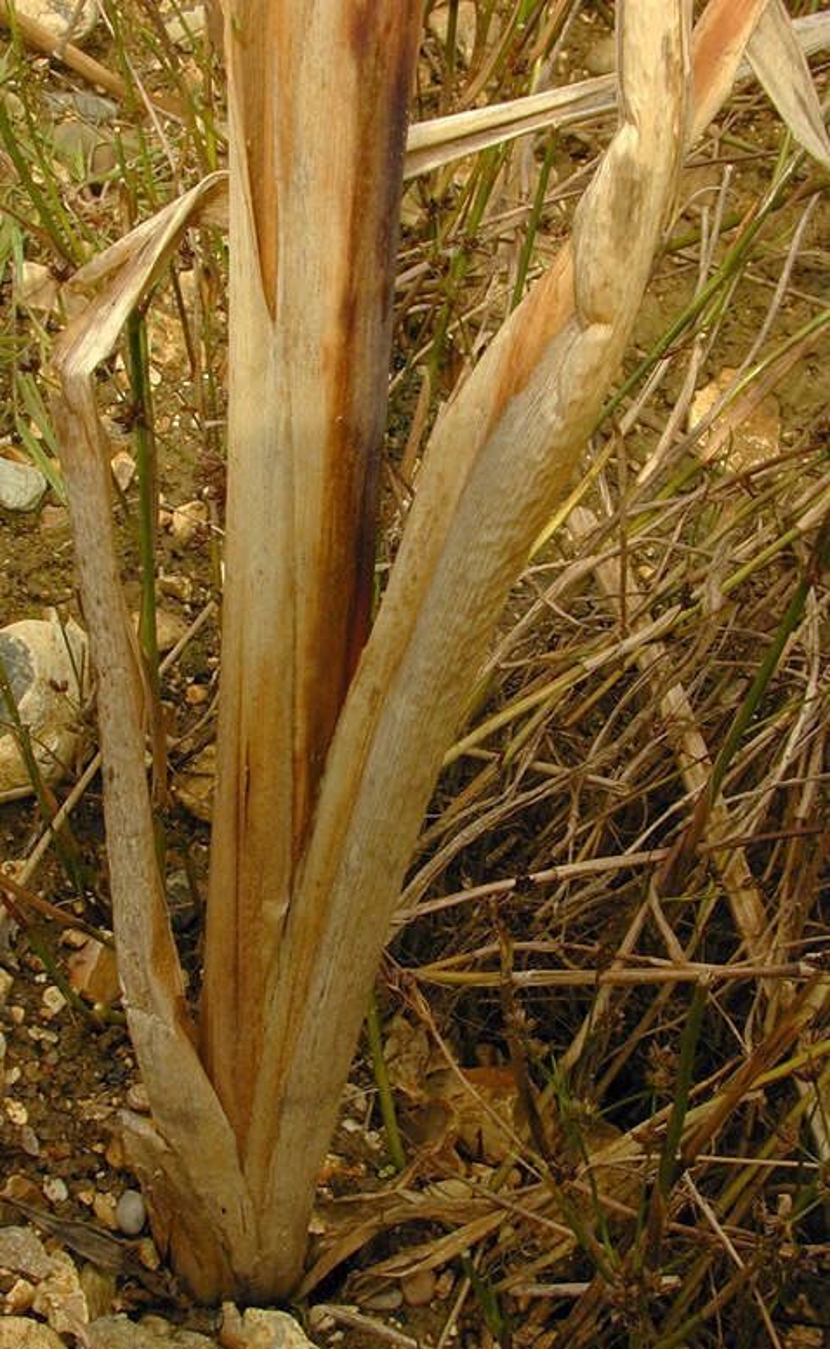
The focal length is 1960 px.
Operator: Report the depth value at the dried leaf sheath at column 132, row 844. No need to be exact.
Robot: 35 cm
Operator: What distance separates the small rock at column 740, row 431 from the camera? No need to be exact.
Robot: 57 cm
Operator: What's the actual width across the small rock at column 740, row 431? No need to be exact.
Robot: 3 cm
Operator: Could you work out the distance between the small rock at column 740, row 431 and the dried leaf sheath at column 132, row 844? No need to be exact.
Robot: 28 cm
